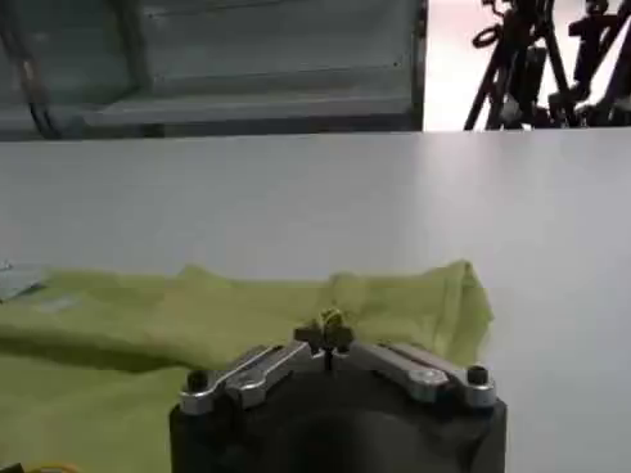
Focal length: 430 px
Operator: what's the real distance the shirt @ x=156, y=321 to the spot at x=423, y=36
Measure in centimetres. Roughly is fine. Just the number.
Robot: 113
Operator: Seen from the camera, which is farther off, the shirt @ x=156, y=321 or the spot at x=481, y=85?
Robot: spot at x=481, y=85
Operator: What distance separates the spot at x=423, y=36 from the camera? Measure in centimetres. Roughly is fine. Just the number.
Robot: 115
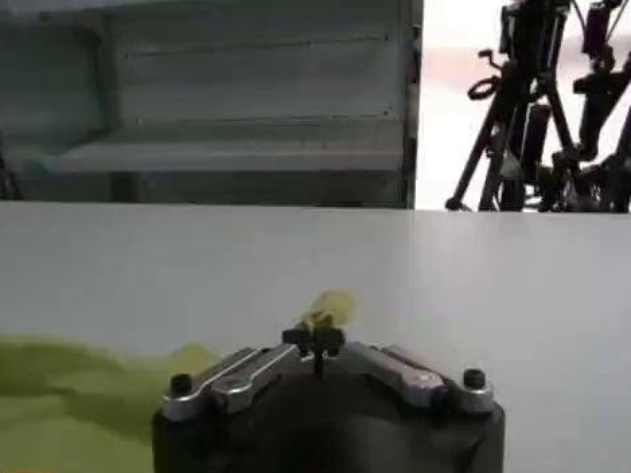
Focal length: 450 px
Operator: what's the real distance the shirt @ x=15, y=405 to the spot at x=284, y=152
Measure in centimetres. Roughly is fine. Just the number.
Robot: 81
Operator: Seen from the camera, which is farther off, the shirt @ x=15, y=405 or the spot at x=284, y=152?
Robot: spot at x=284, y=152
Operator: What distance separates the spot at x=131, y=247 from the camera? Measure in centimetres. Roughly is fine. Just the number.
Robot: 44
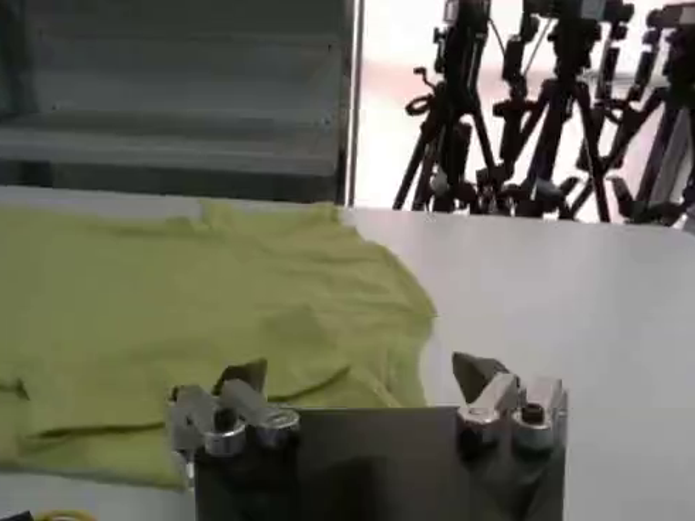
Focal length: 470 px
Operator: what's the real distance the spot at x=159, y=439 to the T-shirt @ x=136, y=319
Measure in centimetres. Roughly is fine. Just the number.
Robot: 12
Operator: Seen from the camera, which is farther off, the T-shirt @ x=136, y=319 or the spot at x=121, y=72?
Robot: spot at x=121, y=72
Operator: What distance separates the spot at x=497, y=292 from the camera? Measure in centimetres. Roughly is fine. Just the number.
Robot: 39
